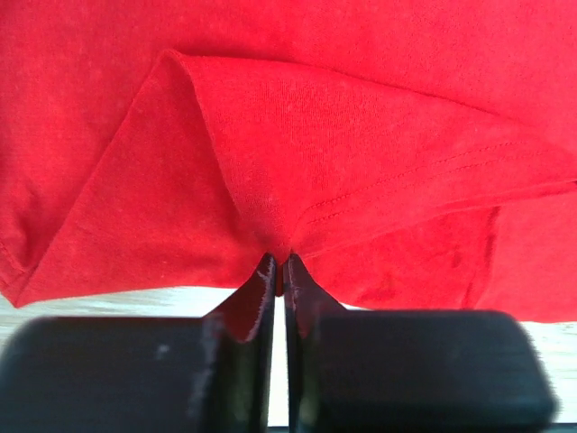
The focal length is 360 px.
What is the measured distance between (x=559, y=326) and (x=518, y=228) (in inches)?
3.78

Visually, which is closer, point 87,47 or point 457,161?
point 87,47

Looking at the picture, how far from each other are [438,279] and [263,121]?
0.119 metres

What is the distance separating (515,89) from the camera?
15.9 centimetres

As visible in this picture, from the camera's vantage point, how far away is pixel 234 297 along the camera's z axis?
97mm

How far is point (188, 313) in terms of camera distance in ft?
0.544

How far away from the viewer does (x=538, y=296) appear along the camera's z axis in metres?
0.211

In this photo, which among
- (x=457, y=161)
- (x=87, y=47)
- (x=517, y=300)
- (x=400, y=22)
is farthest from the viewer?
(x=517, y=300)

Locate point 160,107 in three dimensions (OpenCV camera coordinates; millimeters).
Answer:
(-47, -41, 129)

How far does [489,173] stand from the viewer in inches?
6.44

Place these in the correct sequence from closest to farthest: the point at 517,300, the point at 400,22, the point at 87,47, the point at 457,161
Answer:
the point at 87,47, the point at 400,22, the point at 457,161, the point at 517,300

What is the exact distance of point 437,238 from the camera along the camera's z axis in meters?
0.176

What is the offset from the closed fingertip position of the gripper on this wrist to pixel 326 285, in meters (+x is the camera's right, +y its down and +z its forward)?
(0.021, 0.014, 0.019)

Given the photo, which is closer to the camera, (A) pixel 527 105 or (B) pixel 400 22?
(B) pixel 400 22

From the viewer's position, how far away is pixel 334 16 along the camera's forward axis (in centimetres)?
13.2

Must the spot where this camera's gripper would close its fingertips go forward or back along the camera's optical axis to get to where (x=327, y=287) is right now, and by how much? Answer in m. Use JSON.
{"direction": "forward", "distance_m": 0.019}

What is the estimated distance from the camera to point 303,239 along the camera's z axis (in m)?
0.155

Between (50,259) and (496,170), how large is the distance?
0.635 ft

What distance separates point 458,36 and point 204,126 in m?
0.110

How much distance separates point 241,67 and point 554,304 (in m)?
0.229

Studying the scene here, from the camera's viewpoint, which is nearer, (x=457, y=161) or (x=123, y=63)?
(x=123, y=63)

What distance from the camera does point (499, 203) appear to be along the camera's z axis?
17.3 cm

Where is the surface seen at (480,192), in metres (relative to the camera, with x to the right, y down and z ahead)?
(0.091, -0.012, 0.167)

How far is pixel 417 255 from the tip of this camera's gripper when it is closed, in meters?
0.072

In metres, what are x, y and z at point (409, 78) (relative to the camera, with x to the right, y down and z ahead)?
(0.050, -0.058, 0.147)

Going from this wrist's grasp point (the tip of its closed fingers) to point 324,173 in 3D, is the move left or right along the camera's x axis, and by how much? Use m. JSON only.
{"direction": "right", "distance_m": 0.018}

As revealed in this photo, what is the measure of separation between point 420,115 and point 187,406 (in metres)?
0.146
